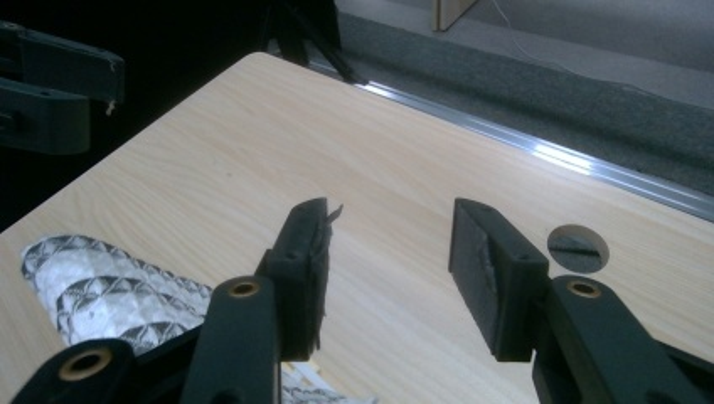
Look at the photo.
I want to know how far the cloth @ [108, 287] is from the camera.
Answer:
0.146 metres.
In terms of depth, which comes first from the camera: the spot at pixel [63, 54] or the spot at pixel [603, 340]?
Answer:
The spot at pixel [603, 340].
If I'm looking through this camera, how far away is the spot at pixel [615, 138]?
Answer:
1.136 metres.
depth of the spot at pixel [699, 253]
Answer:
0.302 metres.
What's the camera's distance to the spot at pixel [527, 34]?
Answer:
1.498 metres.
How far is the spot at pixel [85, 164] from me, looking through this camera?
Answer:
1.077 metres.
